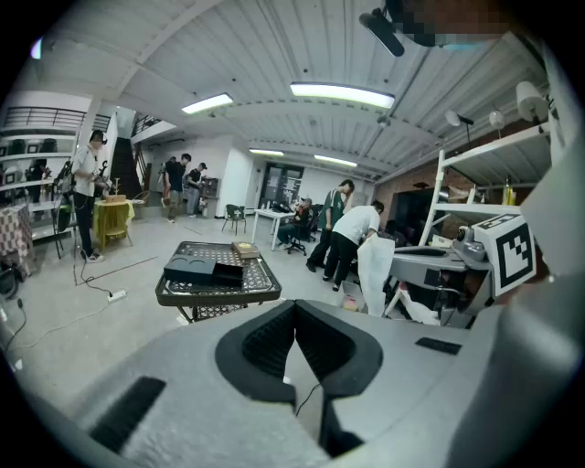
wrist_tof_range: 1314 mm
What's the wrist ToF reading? 1314 mm
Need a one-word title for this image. Workshop
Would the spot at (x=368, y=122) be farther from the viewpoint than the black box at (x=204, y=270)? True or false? true
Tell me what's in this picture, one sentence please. A fisheye view past a gripper's black jaws shows a bright workshop-like room with several people standing or bending over, a dark patterned table with a black box on it, and white shelving on the right.
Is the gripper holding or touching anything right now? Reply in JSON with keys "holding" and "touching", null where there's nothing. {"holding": null, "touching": null}
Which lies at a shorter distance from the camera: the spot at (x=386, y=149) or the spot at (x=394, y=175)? the spot at (x=386, y=149)
